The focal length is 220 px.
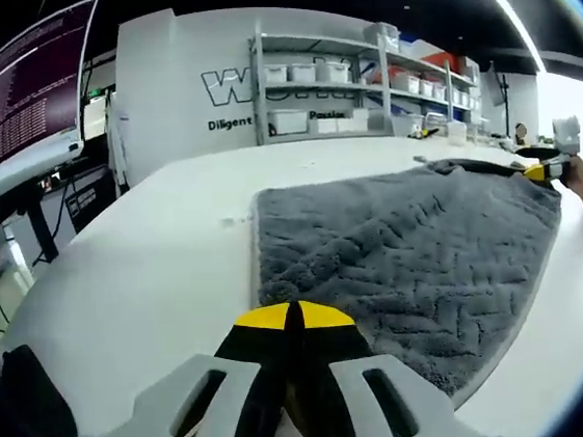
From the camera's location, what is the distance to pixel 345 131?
2359 mm

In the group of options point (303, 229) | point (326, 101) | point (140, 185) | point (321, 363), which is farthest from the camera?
point (326, 101)

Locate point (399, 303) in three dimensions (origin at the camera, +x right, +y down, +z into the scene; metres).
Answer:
(0.059, 0.048, 0.104)

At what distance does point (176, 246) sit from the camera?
20.1 cm

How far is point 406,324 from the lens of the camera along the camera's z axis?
0.305 ft

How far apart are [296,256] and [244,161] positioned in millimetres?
537

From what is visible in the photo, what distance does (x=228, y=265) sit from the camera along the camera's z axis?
6.76 inches

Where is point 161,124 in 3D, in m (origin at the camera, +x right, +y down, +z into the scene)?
(-1.533, -1.088, 2.084)

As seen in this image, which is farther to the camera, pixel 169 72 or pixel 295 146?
pixel 169 72

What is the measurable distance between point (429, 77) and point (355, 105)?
6.111ft

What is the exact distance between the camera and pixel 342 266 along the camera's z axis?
0.140m

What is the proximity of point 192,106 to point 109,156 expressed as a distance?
1141 mm

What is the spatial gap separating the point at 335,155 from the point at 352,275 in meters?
0.536

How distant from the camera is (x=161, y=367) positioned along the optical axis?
0.083 m

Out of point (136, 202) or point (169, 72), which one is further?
point (169, 72)

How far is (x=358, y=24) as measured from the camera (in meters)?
2.243

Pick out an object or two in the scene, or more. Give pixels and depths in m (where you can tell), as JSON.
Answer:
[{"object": "white bench", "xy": [142, 270], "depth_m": 0.164}, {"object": "monitor", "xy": [23, 88]}]

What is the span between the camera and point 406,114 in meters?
2.912
